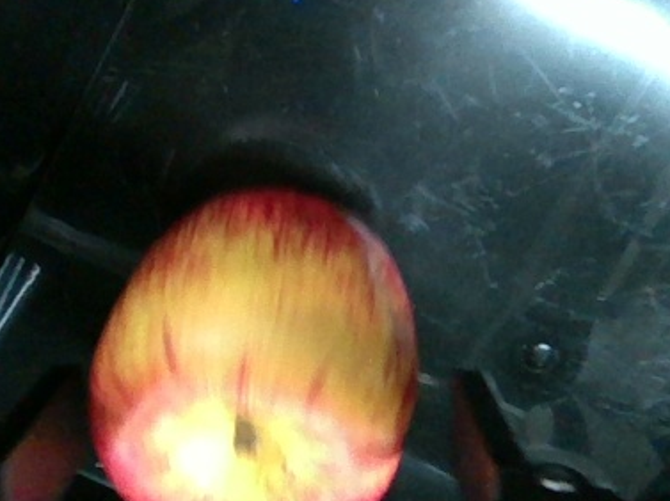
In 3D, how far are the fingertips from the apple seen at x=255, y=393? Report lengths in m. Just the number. 0.045
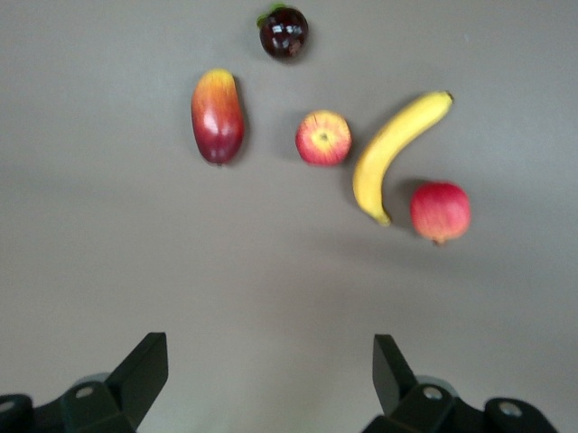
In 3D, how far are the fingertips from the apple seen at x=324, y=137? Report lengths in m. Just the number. 0.318
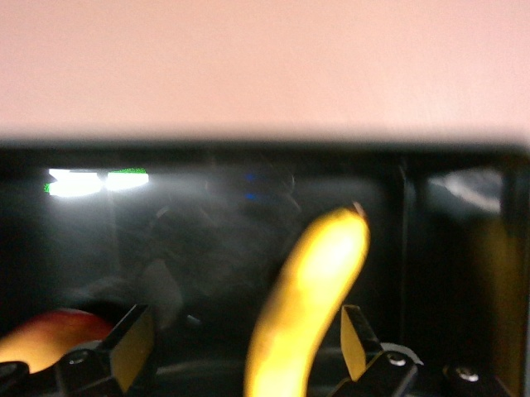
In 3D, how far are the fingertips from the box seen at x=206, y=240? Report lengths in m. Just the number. 0.074
